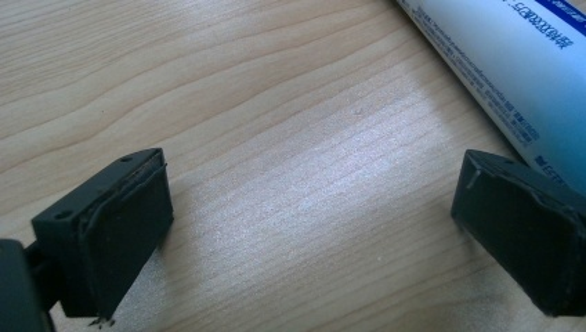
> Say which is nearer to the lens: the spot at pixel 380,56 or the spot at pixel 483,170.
The spot at pixel 483,170.
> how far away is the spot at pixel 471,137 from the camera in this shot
0.111 meters.
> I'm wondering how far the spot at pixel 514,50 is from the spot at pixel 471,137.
0.031 meters.
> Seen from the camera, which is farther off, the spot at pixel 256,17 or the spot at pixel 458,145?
The spot at pixel 256,17.
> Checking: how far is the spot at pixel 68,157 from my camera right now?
0.106 meters.
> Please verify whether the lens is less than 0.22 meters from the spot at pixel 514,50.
Yes.
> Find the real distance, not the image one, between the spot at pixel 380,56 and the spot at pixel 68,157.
0.126 meters.
